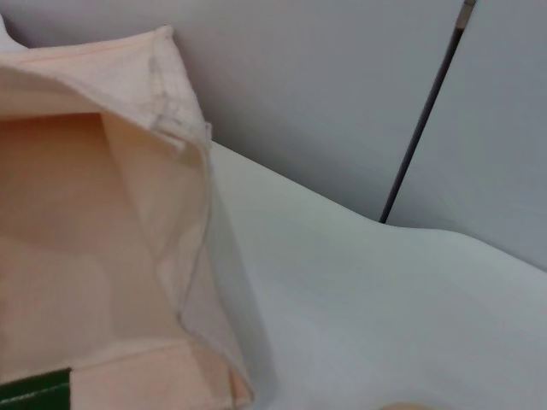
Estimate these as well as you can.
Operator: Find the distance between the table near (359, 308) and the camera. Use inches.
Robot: approx. 10.9in
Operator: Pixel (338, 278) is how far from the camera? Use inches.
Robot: approx. 11.4in
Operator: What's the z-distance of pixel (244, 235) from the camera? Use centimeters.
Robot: approx. 30.1cm
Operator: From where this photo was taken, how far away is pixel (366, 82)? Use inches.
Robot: approx. 11.6in
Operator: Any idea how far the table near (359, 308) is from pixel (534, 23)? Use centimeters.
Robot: approx. 15.8cm
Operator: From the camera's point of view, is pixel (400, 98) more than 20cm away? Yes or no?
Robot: yes
